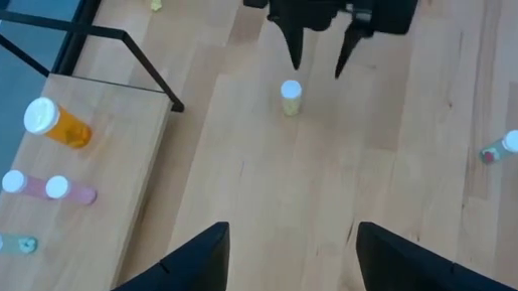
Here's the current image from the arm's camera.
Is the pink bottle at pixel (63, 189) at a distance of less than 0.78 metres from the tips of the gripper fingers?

Yes.

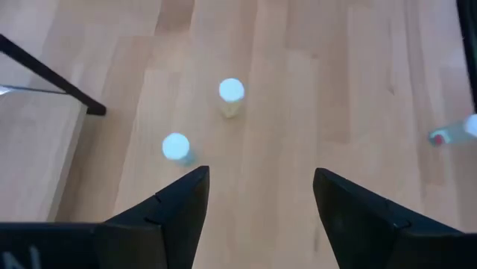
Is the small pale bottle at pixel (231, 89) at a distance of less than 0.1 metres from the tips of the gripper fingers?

No.

